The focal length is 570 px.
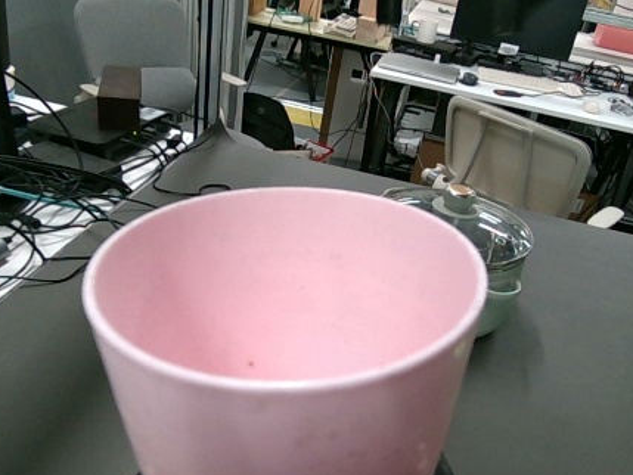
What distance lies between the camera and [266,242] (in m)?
0.141

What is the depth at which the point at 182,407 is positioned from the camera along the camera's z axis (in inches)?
3.24

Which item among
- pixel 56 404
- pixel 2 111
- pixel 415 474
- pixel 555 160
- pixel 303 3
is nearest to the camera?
pixel 415 474

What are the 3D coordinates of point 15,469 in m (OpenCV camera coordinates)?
(-0.291, 0.225, 0.545)

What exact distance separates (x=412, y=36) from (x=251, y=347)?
257.5 cm

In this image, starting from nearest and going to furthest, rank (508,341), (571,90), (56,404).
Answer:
(56,404) → (508,341) → (571,90)

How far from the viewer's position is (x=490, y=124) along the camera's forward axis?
4.943 feet

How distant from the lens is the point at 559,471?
628 mm

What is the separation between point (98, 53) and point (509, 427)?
1.569 metres

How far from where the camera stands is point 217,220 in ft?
0.447

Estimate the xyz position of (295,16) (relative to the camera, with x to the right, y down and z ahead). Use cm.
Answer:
(-9.1, -99.9, 267.5)

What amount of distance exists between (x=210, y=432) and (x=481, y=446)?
64.0cm

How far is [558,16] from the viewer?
2.374 m

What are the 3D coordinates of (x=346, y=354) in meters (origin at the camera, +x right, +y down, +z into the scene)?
(0.008, 0.030, 0.146)

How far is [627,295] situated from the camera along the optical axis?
988 mm

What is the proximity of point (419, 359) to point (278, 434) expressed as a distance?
24 millimetres

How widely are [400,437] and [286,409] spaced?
2.2 centimetres

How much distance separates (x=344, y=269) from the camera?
0.140m

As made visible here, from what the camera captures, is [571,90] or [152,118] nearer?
[152,118]

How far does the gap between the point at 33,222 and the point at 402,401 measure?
93.8 cm

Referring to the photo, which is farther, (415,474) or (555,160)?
(555,160)

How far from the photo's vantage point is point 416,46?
248.0 cm

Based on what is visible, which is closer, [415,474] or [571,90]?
[415,474]
